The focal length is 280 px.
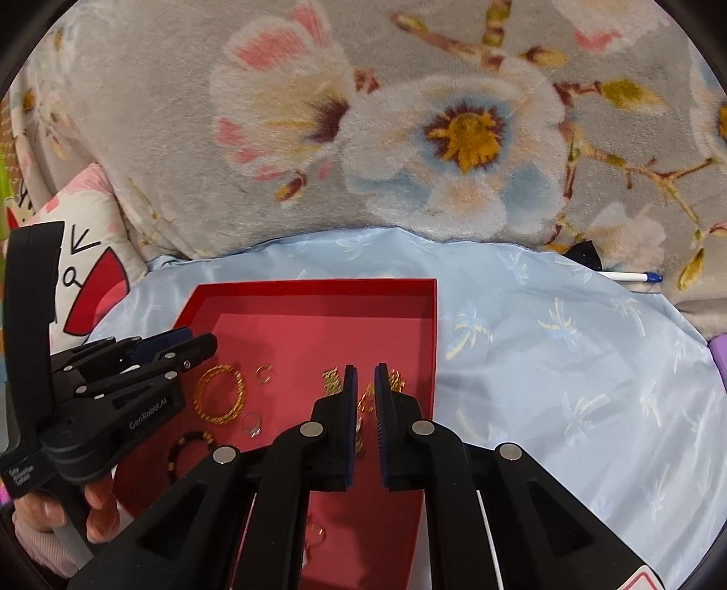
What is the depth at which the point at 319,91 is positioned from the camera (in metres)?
0.191

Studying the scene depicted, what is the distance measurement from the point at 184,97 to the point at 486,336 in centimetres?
39.3

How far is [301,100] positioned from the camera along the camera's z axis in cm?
20.0

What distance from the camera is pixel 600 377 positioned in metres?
0.166

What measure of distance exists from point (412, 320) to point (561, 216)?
19.8cm

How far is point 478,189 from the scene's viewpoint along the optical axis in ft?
0.792

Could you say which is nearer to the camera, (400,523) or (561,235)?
(400,523)

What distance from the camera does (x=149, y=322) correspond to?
1.069 ft

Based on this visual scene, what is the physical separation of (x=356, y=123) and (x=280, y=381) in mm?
238

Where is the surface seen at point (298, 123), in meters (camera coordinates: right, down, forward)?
(-0.064, -0.173, 0.222)

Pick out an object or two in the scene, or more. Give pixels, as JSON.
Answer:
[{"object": "small open hoop", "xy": [263, 373]}, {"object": "white pen", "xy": [629, 276]}, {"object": "silver ring", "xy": [251, 425]}]

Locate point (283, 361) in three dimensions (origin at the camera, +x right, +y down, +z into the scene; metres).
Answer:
(-0.074, 0.050, 0.242)

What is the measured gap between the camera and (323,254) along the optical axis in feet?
1.059

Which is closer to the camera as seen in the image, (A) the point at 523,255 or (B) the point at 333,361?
(B) the point at 333,361

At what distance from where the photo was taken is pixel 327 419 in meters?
0.086

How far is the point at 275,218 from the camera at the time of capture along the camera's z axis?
0.343 meters

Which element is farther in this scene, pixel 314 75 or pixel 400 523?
pixel 314 75

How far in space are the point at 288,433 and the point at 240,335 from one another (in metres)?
0.222
